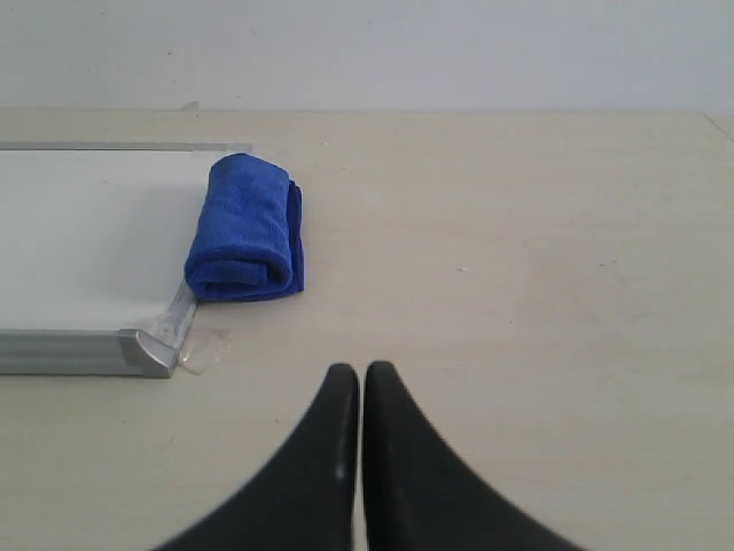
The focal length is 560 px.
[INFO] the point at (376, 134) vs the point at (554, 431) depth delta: 301 millimetres
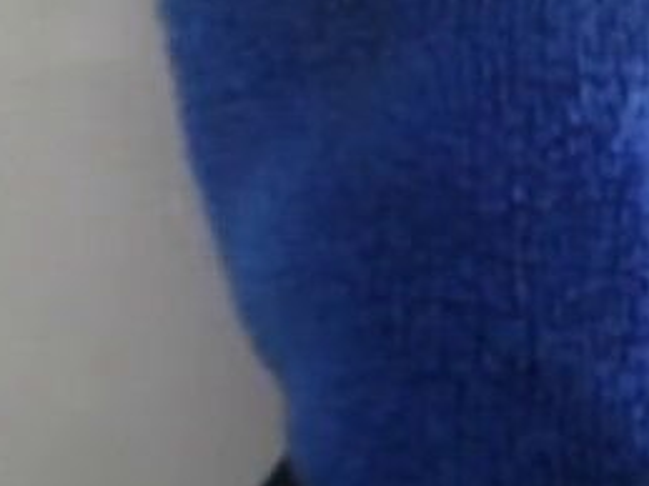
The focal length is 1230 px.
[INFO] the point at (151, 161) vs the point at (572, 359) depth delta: 45 millimetres
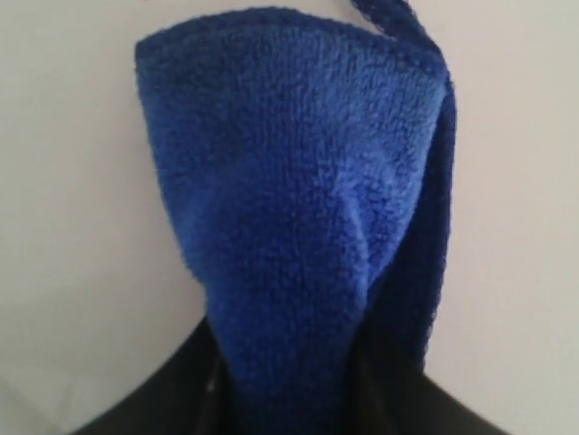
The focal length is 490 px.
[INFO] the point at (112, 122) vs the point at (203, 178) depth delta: 32 millimetres
